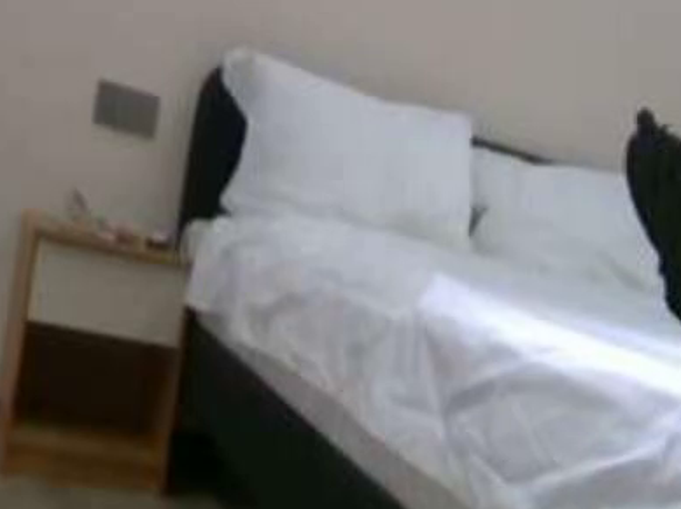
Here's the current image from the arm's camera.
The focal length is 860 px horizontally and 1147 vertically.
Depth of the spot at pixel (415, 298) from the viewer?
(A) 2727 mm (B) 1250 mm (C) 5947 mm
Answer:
B
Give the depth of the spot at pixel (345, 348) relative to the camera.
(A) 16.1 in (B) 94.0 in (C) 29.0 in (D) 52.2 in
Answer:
D
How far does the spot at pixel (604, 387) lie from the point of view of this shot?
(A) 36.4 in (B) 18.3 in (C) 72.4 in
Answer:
A
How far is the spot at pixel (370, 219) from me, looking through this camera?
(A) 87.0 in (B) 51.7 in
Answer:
A
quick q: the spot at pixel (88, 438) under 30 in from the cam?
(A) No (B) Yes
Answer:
A
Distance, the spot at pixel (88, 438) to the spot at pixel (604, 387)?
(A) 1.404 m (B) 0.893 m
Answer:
A
